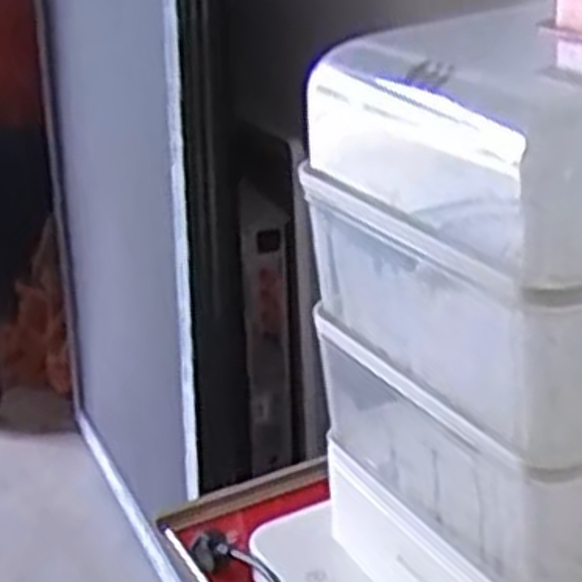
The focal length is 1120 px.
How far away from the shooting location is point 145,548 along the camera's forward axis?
5.353 ft

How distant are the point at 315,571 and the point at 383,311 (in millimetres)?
211

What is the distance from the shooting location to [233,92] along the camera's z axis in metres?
1.39

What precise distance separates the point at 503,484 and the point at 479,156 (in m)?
0.23

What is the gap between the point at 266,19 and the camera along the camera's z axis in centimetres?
146.2

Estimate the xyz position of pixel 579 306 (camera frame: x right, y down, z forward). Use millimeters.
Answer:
(131, 7, 503)

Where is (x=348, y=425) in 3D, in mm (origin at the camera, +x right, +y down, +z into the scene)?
(38, 89, 739)

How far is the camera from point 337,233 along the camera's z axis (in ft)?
2.21

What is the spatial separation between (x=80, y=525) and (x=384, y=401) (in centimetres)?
112.1

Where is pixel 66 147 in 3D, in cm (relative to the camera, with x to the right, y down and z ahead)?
(-32.2, -20.2, 168.9)

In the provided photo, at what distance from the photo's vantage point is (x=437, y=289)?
59.5 centimetres

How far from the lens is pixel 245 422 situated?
154.2cm

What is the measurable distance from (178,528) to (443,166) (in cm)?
38.7

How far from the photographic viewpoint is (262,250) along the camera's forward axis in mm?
1509

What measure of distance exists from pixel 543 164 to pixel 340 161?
206mm

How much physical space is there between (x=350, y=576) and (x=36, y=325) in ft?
4.89

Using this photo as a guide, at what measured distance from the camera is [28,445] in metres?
1.86

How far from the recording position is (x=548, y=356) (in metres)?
0.51
